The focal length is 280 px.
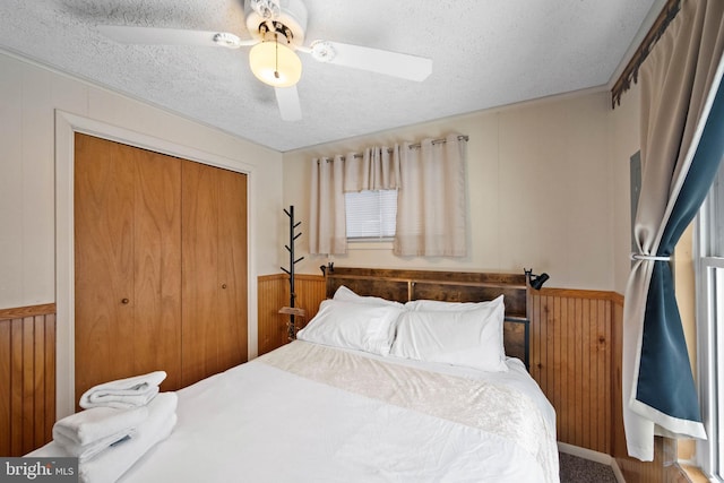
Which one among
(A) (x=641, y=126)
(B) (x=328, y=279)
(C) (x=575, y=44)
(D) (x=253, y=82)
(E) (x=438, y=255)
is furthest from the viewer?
(B) (x=328, y=279)

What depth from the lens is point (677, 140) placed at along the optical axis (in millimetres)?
962

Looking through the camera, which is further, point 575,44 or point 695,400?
point 575,44

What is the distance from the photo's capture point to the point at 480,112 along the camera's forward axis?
2.22 m

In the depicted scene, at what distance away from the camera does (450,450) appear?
3.41 ft

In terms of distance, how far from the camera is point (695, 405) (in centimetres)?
98

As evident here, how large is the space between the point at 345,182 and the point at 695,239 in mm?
2296

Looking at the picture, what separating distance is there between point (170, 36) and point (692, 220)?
2108 mm

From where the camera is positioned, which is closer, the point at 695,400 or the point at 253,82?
the point at 695,400

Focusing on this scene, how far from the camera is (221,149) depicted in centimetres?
260

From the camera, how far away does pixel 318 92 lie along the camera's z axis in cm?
192

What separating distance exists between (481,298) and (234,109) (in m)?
2.40

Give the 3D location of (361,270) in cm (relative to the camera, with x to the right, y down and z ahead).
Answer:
(-1, 29, 274)

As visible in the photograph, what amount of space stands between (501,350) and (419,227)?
112cm

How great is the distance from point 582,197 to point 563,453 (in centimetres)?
178

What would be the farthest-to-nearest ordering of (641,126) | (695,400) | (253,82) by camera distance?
1. (253,82)
2. (641,126)
3. (695,400)

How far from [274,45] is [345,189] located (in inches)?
64.6

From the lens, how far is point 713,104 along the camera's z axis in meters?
0.85

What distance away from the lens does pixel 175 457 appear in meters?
1.02

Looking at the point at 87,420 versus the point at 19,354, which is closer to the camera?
the point at 87,420

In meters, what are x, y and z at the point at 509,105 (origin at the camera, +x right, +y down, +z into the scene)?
(1.11, -1.02, 2.10)

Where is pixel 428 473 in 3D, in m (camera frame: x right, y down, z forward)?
(0.22, 0.78, 0.95)

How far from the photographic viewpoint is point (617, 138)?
5.84 feet
